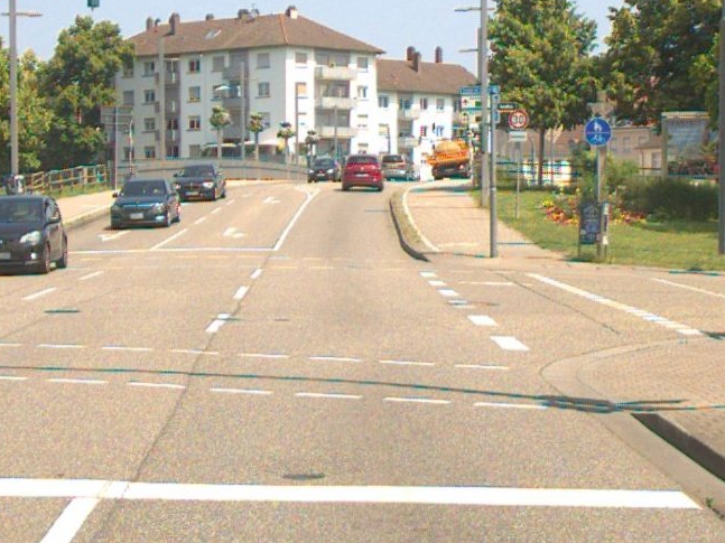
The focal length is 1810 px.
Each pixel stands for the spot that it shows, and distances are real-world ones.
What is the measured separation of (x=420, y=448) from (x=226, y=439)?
1.25 metres

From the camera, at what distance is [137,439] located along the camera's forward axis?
11202 millimetres

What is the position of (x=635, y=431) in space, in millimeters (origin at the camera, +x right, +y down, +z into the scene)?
(1815, 1007, 12076)

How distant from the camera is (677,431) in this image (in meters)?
11.7

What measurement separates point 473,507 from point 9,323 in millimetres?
12968

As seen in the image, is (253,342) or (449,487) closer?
(449,487)

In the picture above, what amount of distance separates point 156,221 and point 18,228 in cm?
2108

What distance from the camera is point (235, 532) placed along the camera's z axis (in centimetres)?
820

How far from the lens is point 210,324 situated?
21.3m

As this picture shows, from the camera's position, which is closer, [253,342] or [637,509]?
[637,509]

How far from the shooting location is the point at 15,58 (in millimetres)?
62849

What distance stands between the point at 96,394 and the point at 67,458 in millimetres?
3149

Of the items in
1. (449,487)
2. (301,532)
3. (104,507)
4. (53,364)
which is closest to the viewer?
(301,532)

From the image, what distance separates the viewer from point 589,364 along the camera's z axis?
56.0 ft

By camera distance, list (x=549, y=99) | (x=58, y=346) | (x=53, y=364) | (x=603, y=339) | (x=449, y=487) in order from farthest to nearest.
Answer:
(x=549, y=99) > (x=603, y=339) > (x=58, y=346) > (x=53, y=364) > (x=449, y=487)

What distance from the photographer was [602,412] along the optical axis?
1310cm

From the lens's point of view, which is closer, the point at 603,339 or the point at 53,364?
the point at 53,364

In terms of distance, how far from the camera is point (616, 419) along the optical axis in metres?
12.7

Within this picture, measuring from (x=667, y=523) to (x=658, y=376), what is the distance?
696 centimetres

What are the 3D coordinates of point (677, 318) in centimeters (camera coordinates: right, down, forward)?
(396, 56, 2282)

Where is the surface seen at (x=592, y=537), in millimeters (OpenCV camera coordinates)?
(1043, 1156, 8301)

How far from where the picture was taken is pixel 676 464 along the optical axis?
10.7 m

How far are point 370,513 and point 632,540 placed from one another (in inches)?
51.2
